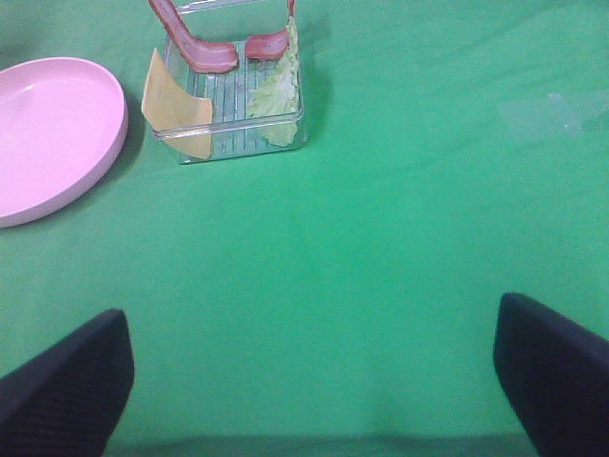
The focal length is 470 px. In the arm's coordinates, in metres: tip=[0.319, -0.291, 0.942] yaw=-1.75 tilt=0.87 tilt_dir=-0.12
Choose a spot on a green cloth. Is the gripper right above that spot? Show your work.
Green cloth: pixel (307, 290)
Where the gripper would land: (317, 420)
Error right in the image ≈ -0.006 m
Error up in the image ≈ 0.089 m
Image right, in the arm's axes = (cos(yaw), sin(yaw)) = (cos(-1.75), sin(-1.75)) = (-0.178, -0.984)
Image up, in the arm's axes = (-sin(yaw), cos(yaw)) = (0.984, -0.178)
Move = error right × image right + error up × image up = -0.006 × (-0.178, -0.984) + 0.089 × (0.984, -0.178) = (0.089, -0.010) m
New position = tip + move = (0.319, -0.291) + (0.089, -0.010) = (0.408, -0.301) m
Distance to move = √(0.089² + (-0.010)²) = 0.090 m
Lined up (within 0.02 m)? 0.090 ≥ 0.02, so no
